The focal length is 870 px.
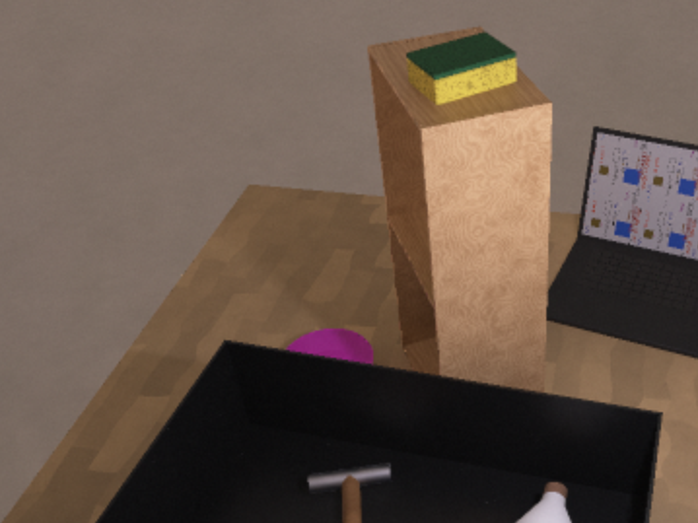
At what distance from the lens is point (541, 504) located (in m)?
1.070

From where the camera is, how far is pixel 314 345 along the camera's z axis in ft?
4.745

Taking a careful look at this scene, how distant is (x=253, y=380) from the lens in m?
1.271

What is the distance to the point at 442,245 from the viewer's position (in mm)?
1033

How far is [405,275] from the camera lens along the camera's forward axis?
1337mm

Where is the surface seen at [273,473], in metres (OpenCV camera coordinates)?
(-0.103, 0.299, 1.260)

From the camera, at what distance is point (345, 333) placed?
56.93 inches

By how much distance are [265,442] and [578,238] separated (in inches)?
26.95

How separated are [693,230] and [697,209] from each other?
40mm

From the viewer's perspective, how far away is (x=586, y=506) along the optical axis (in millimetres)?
1134

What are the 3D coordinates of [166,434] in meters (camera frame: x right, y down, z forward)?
(-0.221, 0.215, 1.132)

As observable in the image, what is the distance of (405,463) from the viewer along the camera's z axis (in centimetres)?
123.8

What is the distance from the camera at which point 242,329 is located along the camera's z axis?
4.977 ft

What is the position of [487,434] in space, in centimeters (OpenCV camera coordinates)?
(18.7, 23.7, 116.7)
